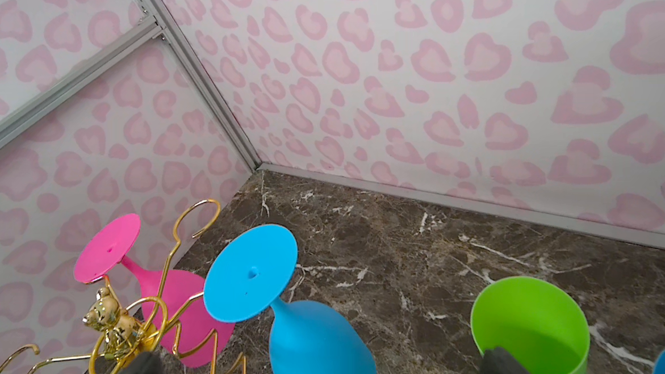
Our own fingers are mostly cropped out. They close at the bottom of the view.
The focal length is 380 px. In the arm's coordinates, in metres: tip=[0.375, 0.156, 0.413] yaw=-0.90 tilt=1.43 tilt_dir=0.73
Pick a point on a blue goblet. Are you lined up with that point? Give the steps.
Blue goblet: at (323, 361)
Spot straight below the gripper: below the image
Offset right in the image ≈ -0.076 m
Offset up in the image ≈ 0.109 m
Image right, in the arm's axes = (cos(yaw), sin(yaw)) = (cos(-0.90), sin(-0.90)) = (0.622, -0.783)
Image up, in the arm's axes = (-sin(yaw), cos(yaw)) = (0.783, 0.622)
Move = offset right × image right + offset up × image up = -0.076 × (0.622, -0.783) + 0.109 × (0.783, 0.622) = (0.038, 0.127) m
New position = tip + move = (0.375, 0.156) + (0.038, 0.127) = (0.413, 0.283) m
Distance to move = √(0.038² + 0.127²) = 0.133 m
Lined up (within 0.02 m)? 0.133 ≥ 0.02, so no
